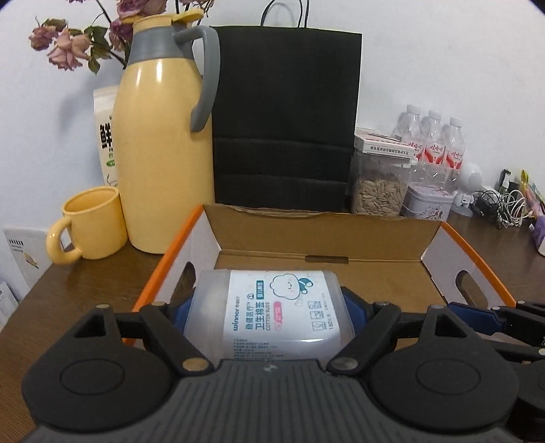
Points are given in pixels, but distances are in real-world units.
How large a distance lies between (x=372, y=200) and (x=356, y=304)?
354 mm

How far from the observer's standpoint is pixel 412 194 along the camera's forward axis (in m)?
0.439

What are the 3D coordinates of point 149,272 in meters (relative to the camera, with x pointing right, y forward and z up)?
(-0.153, 0.290, -0.056)

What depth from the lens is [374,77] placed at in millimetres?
436

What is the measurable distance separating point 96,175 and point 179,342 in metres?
0.646

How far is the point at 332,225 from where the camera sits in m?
0.304

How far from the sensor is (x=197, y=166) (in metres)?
0.298

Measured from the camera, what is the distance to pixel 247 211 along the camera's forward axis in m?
0.299

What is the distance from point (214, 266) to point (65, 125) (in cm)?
58.1

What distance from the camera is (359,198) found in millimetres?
438

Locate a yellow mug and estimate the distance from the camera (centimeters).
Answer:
(92, 225), 27.8 centimeters

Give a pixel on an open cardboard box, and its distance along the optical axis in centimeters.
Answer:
(323, 238), 31.5 centimeters

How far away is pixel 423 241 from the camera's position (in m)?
0.313

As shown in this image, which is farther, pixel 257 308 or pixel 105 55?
pixel 105 55

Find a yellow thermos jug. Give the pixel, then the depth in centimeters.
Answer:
(160, 153), 26.3 centimeters

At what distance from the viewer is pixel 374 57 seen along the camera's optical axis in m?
0.412

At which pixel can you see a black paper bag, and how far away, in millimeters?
(285,120), 387 millimeters

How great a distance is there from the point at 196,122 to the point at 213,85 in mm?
46

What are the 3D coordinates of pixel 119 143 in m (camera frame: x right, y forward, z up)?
(-0.185, 0.258, 0.102)

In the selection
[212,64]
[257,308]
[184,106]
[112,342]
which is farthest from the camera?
[184,106]

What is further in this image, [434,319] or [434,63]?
[434,63]
